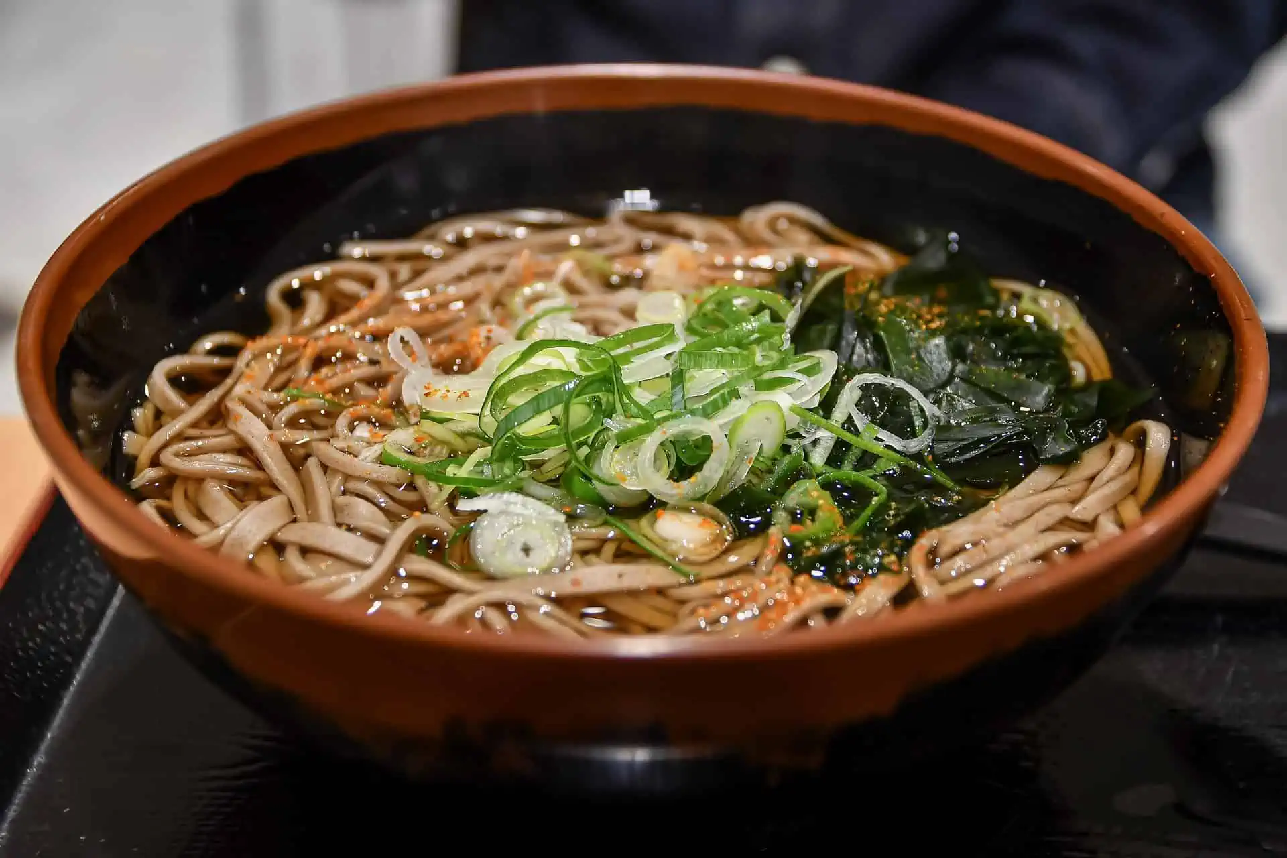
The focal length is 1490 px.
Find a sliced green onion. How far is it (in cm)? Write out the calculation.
Location: (873, 446)
Opposite edges: (791, 409), (956, 485)
Apparent size = sqrt((956 - 791)^2 + (485 - 409)^2) = 182 px
Actual size: about 2.8 cm
Distance = focal length * actual size / apparent size = 1490 * 2.8 / 182 = 22.9 cm
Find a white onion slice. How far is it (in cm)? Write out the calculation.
Location: (861, 418)
Opposite edges: (818, 440), (940, 411)
Apparent size = sqrt((940 - 818)^2 + (440 - 411)^2) = 125 px
Actual size: about 2.0 cm
Distance = focal length * actual size / apparent size = 1490 * 2.0 / 125 = 23.8 cm
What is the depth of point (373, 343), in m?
0.27
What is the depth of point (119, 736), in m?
0.21
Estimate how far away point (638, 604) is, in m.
0.22
